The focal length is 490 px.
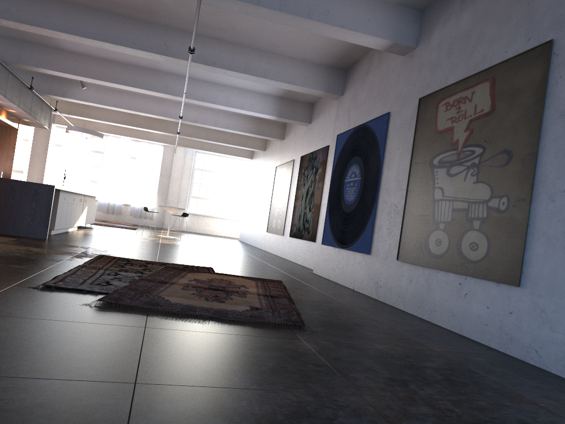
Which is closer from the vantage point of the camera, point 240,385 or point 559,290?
point 240,385

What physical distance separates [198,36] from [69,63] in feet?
12.8

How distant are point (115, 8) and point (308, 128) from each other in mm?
5549

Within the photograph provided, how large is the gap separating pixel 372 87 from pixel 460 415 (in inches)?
253

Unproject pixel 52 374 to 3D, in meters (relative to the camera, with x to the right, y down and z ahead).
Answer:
(-1.12, 0.67, 2.18)

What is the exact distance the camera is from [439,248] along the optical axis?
211 inches

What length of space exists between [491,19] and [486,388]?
12.6 feet

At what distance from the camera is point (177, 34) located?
8577mm

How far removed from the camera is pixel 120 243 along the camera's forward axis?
10109 millimetres

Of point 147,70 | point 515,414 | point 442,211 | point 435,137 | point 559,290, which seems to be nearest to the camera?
point 515,414

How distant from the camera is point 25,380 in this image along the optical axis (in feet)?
6.77

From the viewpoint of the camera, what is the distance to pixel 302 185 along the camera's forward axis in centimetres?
1216

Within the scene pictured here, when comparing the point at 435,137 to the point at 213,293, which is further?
the point at 435,137

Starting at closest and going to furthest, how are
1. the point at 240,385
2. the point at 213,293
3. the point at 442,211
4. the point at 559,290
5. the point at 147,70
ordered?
the point at 240,385 → the point at 559,290 → the point at 213,293 → the point at 442,211 → the point at 147,70

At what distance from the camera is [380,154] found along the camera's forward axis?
7.25 metres

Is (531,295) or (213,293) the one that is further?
(213,293)

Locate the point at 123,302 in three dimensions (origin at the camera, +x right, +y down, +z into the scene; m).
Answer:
(-1.42, 0.63, 3.84)

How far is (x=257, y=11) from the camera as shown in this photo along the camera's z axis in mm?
6208

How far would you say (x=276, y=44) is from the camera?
338 inches

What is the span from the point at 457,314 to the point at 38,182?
17.8 metres

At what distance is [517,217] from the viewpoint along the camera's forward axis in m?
4.25

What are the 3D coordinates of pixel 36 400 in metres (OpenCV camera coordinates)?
(-1.02, 0.68, 1.88)

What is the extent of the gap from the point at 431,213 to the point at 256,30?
4545mm
